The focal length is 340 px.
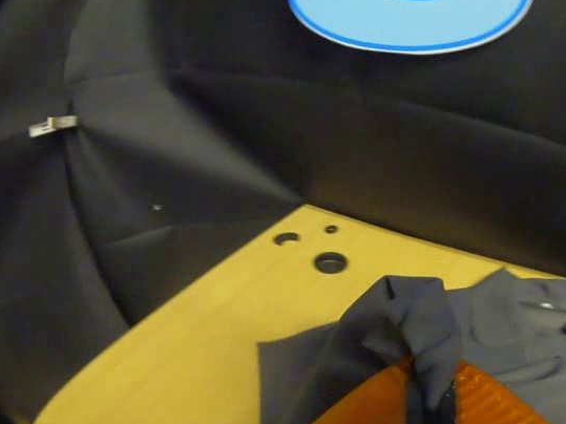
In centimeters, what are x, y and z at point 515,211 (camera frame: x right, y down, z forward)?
(29.5, -0.1, 35.6)

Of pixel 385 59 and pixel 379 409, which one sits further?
pixel 385 59

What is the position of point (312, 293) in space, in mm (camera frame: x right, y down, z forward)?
(35, 125, 452)

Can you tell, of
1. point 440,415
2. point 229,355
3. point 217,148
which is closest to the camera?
point 440,415

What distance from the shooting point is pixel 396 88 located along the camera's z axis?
13.99 inches

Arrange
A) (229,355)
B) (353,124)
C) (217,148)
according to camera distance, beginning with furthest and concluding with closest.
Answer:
(217,148) → (353,124) → (229,355)

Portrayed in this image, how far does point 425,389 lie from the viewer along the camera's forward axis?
10.1cm

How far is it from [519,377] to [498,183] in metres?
0.274

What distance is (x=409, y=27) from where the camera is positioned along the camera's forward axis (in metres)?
0.296

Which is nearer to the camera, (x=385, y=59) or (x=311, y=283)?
(x=385, y=59)

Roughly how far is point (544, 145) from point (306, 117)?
32.5 centimetres

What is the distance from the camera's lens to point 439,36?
28.1 centimetres

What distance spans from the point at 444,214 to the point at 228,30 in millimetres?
469

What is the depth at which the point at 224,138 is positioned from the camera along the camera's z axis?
621 millimetres

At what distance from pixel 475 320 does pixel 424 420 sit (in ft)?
1.129

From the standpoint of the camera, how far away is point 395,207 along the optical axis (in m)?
0.496

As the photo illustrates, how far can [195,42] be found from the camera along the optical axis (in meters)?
0.516

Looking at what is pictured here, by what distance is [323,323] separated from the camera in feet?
1.301

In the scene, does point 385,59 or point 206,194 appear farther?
point 206,194

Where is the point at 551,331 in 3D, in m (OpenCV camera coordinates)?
(0.327, 0.186, 0.304)

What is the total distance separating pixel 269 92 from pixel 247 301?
33.5 cm

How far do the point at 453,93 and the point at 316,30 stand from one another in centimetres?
19.3

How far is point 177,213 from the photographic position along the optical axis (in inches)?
27.05
